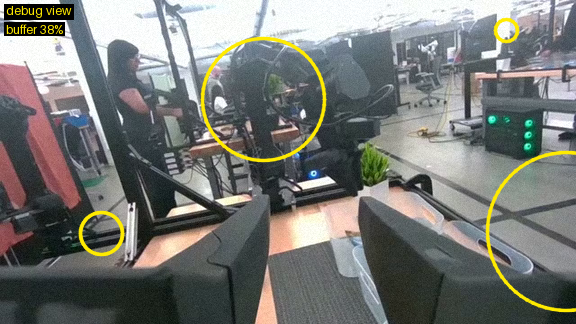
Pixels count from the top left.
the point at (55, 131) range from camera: 10 feet
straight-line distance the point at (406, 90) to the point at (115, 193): 16 feet
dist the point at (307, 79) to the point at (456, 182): 9 feet
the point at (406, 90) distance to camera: 18 feet
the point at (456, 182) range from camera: 9 feet
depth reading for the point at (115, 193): 12 feet
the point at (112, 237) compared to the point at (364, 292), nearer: the point at (364, 292)
